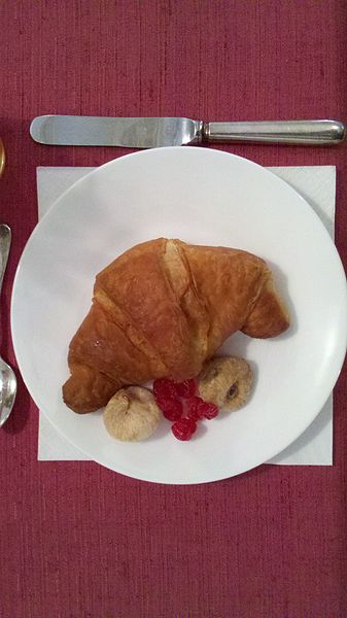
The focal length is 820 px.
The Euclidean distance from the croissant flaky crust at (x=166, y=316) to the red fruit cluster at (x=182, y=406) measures 8.1 cm.
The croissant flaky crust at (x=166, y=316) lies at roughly 50.2 cm from the camera.
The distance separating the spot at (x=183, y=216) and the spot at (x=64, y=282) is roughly 9.1 cm.
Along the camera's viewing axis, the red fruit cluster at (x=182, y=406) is 55.3 cm out.
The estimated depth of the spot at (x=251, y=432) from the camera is 55.1 cm.
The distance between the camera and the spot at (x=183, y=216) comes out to 54.8 cm.
